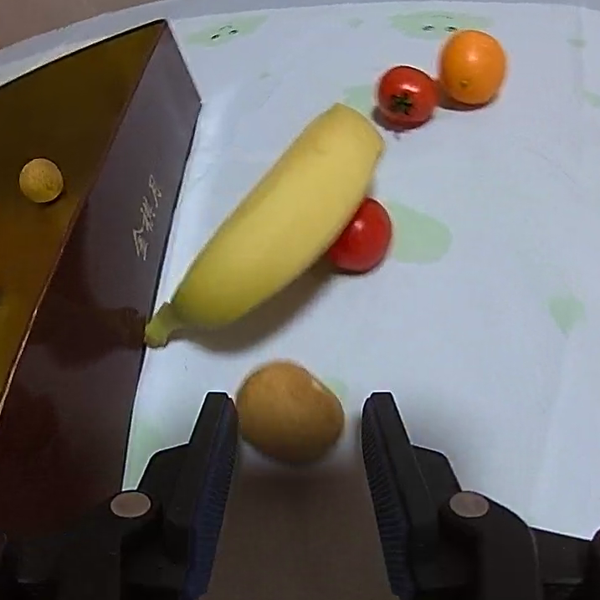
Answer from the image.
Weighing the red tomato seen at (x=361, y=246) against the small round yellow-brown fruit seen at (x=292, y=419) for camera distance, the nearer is the small round yellow-brown fruit.
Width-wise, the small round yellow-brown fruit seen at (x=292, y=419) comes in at 3.0 centimeters.
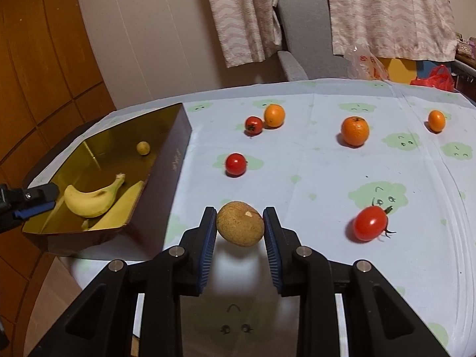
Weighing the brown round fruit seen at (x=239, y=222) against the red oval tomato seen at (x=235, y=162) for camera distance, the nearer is the brown round fruit.
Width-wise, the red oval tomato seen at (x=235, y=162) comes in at 2.5 centimeters.
